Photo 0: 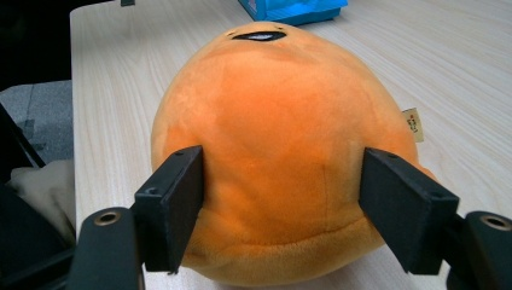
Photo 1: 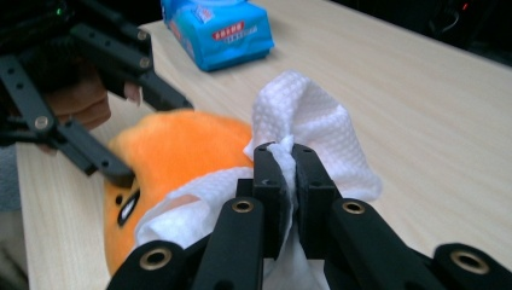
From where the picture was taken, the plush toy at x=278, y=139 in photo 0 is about 8 cm away.
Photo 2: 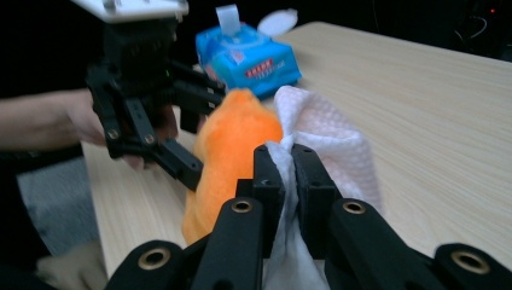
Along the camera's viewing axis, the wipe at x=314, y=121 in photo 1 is 13 cm out.
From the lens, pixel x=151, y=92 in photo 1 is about 15 cm away.
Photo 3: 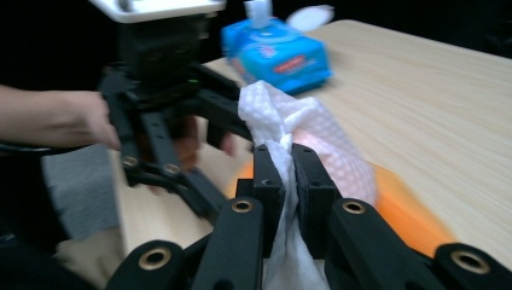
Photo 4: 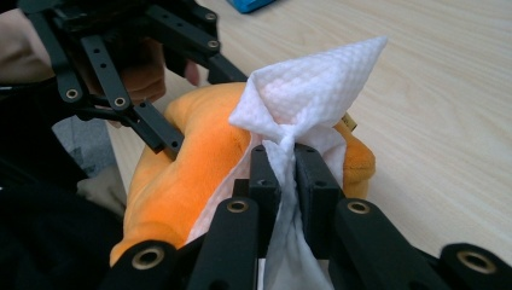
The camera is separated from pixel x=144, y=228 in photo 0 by 7 cm.
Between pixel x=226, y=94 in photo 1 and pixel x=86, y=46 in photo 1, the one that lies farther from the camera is pixel x=226, y=94 in photo 1.
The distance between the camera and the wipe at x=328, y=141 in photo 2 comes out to 14 cm.
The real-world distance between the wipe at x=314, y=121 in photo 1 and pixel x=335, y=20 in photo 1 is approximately 45 cm.
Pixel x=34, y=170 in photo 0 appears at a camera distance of 30 cm.
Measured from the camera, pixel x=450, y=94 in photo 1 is 34 cm away.
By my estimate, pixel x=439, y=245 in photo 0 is 7 cm from the camera.
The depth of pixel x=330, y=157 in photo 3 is 13 cm.
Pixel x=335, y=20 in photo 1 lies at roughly 50 cm from the camera.
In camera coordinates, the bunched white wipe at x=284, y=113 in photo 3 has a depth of 14 cm.
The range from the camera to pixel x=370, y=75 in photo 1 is 37 cm.
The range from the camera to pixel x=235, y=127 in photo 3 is 19 cm.
